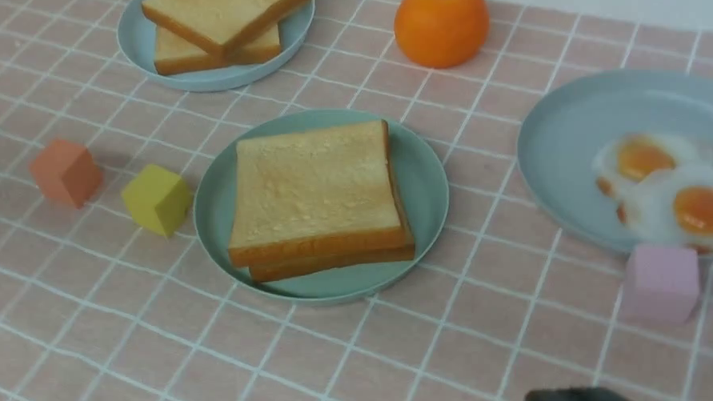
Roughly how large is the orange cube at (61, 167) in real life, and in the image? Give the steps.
Physical size ≈ 4.9 cm
Edge pixels: (44, 150), (90, 196)
Apparent size = √((90 - 44)² + (196 - 150)²) = 65 px
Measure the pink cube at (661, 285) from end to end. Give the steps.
Physical size ≈ 4.6 cm
Edge pixels: (658, 320), (665, 246)
Apparent size = √((665 - 658)² + (320 - 246)²) = 74 px
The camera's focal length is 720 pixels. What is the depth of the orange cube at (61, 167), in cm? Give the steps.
Depth = focal length × physical size / apparent size = 720 × 4.9 / 65 = 54.3 cm
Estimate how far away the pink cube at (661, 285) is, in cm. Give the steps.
Depth = focal length × physical size / apparent size = 720 × 4.6 / 74 = 44.8 cm
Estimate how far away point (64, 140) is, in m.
0.576
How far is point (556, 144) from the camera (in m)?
0.551
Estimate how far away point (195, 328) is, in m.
0.497
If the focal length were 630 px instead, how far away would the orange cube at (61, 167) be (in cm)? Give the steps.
Depth = focal length × physical size / apparent size = 630 × 4.9 / 65 = 47.5 cm
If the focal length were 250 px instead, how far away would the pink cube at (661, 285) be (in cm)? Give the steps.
Depth = focal length × physical size / apparent size = 250 × 4.6 / 74 = 15.5 cm
